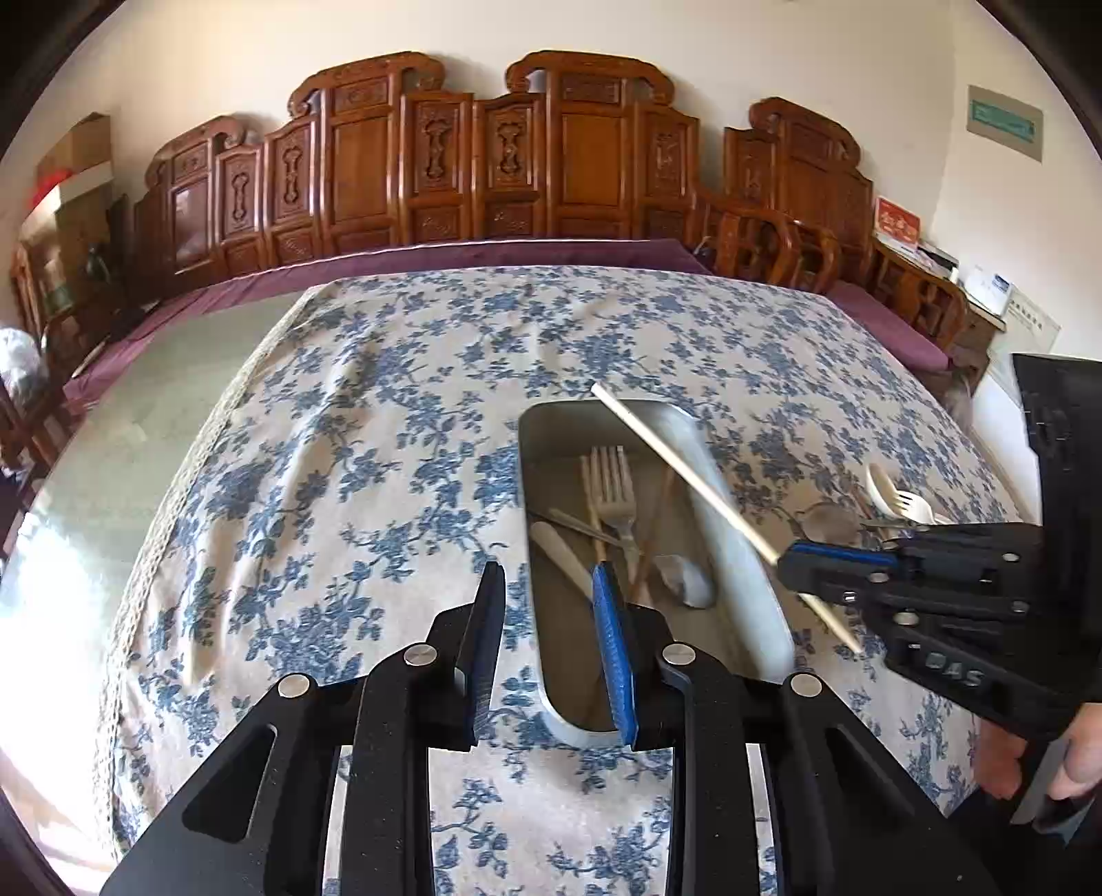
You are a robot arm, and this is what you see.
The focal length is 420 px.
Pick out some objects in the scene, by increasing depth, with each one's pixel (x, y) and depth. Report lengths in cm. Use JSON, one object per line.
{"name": "gray metal tray", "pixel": [746, 628], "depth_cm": 21.0}
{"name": "silver spoon", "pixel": [682, 576], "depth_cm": 25.2}
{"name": "silver fork", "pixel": [614, 497], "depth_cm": 28.7}
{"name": "floral tablecloth", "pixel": [355, 483], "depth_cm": 29.8}
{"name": "carved wooden sofa", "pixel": [376, 152], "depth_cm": 94.1}
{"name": "purple seat cushion", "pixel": [424, 252], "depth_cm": 103.3}

